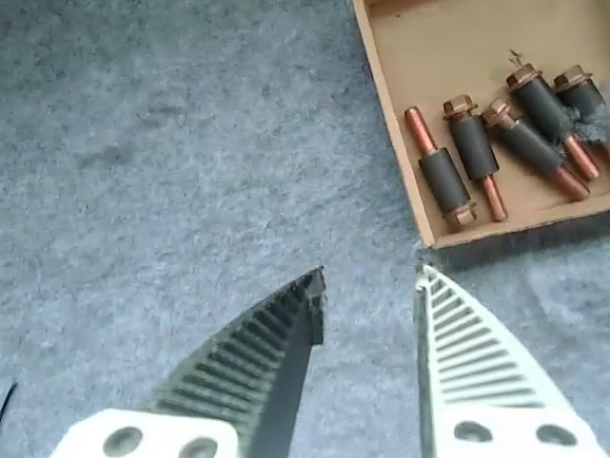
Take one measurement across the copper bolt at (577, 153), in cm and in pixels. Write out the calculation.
Actual span ≈ 2.7 cm
Edges: (566, 138), (595, 178)
Span in the image = sqrt((595 - 566)^2 + (178 - 138)^2) = 49 px
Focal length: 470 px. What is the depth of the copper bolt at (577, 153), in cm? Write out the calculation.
Distance from the camera = focal length * actual span / span in the image = 470 * 2.7 / 49 = 25.9 cm
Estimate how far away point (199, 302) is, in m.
0.292
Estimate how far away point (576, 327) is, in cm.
26.6
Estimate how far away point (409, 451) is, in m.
0.274
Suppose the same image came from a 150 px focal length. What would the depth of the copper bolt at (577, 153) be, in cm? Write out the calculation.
Distance from the camera = focal length * actual span / span in the image = 150 * 2.7 / 49 = 8.3 cm
